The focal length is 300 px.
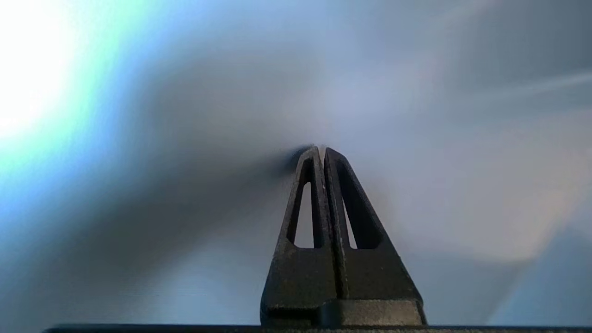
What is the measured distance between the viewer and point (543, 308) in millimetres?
447

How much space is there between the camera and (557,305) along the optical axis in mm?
450

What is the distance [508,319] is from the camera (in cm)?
43.6

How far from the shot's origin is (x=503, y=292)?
16.31 inches
